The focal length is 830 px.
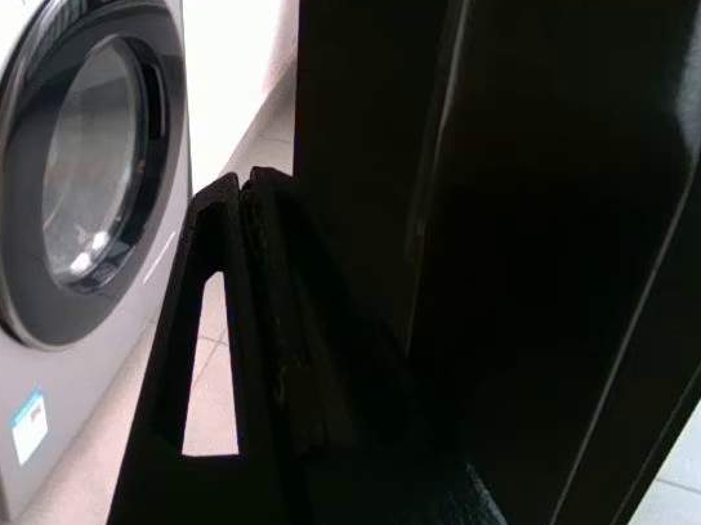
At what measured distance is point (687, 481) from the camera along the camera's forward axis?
1211mm

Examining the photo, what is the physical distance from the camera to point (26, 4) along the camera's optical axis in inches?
30.54

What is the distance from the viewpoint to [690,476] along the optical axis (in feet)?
3.994

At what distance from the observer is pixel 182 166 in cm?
132.8

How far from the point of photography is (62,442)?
3.753ft

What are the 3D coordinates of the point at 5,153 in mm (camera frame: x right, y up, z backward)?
(-354, 111, -799)

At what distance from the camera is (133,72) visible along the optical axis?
1104 millimetres

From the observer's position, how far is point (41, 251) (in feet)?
3.016

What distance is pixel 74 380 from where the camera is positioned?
3.656ft

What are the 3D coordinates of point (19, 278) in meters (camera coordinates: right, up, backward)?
(-0.372, -0.020, -0.884)

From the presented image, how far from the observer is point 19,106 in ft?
2.614
